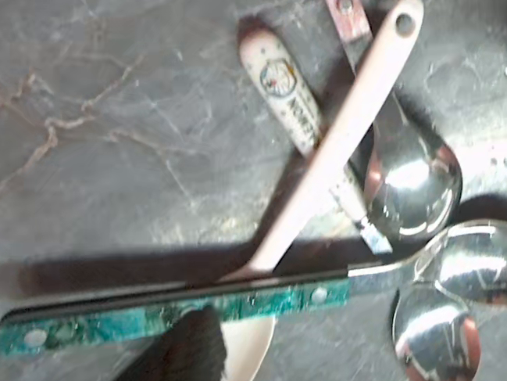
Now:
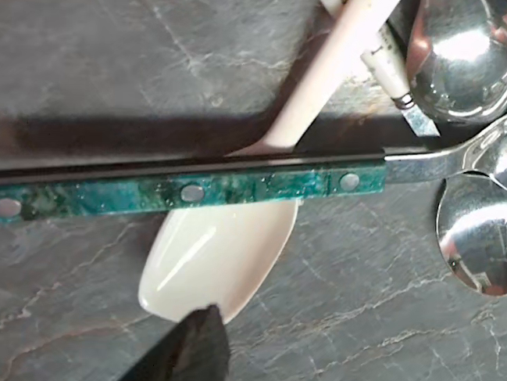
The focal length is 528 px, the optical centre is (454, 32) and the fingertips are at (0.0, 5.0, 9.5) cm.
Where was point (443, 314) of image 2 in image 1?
out of view
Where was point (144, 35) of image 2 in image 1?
[156, 184]
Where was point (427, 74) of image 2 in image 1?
[380, 200]
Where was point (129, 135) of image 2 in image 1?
[134, 270]
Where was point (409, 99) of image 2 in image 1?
[367, 221]
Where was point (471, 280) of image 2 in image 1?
[423, 379]
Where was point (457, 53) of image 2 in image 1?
[403, 182]
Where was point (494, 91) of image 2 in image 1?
[435, 209]
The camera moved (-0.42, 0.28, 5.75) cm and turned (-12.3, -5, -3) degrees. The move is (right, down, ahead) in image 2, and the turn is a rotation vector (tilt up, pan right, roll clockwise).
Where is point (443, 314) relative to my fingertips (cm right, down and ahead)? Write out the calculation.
Match in image 1: out of view, so can't triangulate
Depth: about 23.0 cm
Right of the camera: about -0.5 cm
Down from the camera: about 11.5 cm
From the fingertips = (right, down, depth) - fingertips = (-0.5, 11.5, 23.0) - (0.0, 5.0, 9.5) = (-0.5, 6.5, 13.5) cm
Between the fingers? no
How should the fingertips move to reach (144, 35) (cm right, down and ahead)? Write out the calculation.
Match in image 1: (156, 184)
Lens distortion: small
Corrected for the turn = (156, 184) rotated by (12.3, 5, 3) degrees = (219, 50)
Shift in x = 219 - 144 = 75 px
Pixels from centre = 219 - 454 = -235 px
Depth = (focal length * move right - pixels from centre * move ahead) / shift = (528 * (-0.42) - (-235) * 5.75) / 75 = (-221.76 - (-1351.25)) / 75 = 1129.49 / 75 = 15.1 cm
Right of the camera = (x - centre x) * depth / focal length = (144 - 454) * 15.1 / 528 = -8.9 cm
Down from the camera = (y - centre y) * depth / focal length = (35 - 32) * 15.1 / 528 = 0.1 cm
From the fingertips = (right, down, depth) - fingertips = (-8.9, 0.1, 15.1) - (0.0, 5.0, 9.5) = (-8.9, -4.9, 5.6) cm
Between the fingers? no
